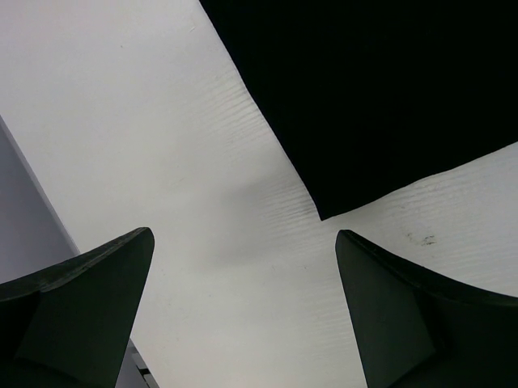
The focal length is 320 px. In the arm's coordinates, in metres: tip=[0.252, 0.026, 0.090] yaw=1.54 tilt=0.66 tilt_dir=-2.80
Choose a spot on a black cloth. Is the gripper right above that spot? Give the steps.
Black cloth: pixel (378, 94)
Going straight down, the gripper lands at: (278, 194)
Gap right in the picture ≈ 0.059 m
Gap up in the picture ≈ 0.066 m
Picture right, in the arm's axes = (cos(yaw), sin(yaw)) = (cos(1.54), sin(1.54)) = (0.031, 1.000)
Picture up, in the arm's axes = (-sin(yaw), cos(yaw)) = (-1.000, 0.031)
Move = gap right * picture right + gap up * picture up = 0.059 * (0.031, 1.000) + 0.066 * (-1.000, 0.031) = (-0.064, 0.061) m
Target = tip + move = (0.252, 0.026) + (-0.064, 0.061) = (0.188, 0.087) m
Length of the move = sqrt((-0.064)^2 + 0.061^2) = 0.088 m
Lined up (within 0.02 m)? 0.088 >= 0.02, so no
